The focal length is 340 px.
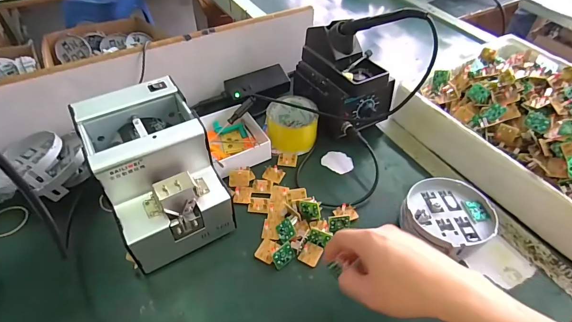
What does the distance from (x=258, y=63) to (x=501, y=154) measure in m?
0.432

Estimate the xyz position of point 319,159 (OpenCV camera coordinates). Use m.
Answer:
(0.056, -0.002, 0.560)

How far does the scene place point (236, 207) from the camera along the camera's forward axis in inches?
19.36

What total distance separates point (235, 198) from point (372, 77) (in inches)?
11.08

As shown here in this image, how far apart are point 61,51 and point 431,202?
1.285 meters

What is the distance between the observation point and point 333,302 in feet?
1.323

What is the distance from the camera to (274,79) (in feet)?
2.109

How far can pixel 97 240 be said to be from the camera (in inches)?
16.95

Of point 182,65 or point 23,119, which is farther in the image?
point 182,65

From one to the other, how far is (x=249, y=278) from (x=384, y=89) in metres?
0.357

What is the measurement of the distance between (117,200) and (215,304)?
16.7cm

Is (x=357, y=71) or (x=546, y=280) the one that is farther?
(x=357, y=71)

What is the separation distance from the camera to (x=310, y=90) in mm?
585

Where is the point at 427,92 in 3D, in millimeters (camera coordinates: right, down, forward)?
(247, -121, 596)

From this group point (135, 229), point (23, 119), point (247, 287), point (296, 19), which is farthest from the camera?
point (296, 19)

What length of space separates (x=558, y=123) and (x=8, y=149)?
787mm

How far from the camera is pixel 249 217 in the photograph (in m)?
0.478

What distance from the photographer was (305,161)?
1.811 feet

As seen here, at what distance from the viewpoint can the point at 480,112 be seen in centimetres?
52.2

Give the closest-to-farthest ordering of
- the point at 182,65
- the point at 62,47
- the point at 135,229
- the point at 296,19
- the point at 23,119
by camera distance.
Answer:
the point at 135,229
the point at 23,119
the point at 182,65
the point at 296,19
the point at 62,47

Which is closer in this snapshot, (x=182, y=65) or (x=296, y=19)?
(x=182, y=65)

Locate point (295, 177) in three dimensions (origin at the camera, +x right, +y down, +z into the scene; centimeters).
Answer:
(1.4, 2.5, 53.1)

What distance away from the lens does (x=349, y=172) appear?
54.4cm
